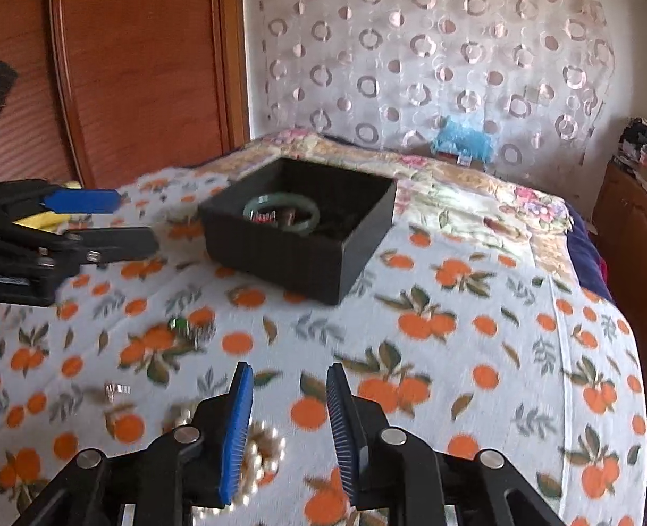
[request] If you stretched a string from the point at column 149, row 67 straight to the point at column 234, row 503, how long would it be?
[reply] My estimate is 121.2 centimetres.
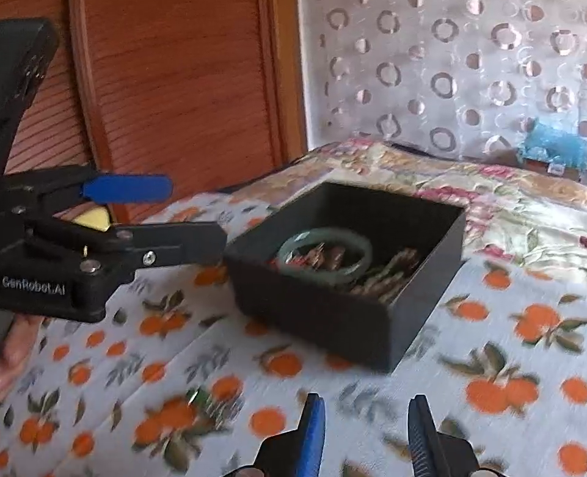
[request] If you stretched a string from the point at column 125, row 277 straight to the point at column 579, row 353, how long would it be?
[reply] My estimate is 25.7 centimetres.
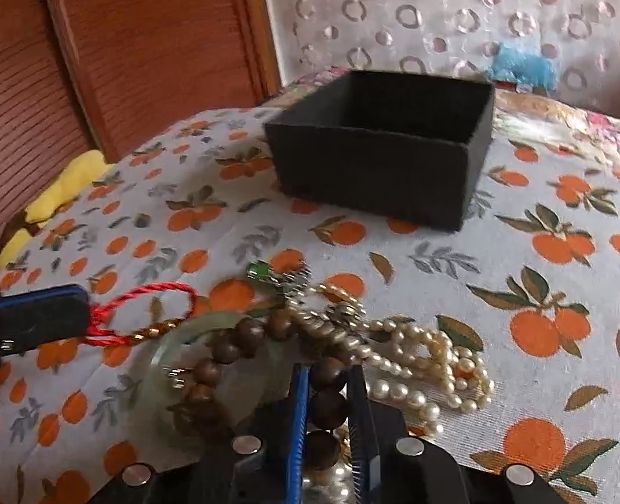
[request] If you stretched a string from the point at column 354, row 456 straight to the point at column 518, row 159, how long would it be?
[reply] My estimate is 26.3 centimetres.
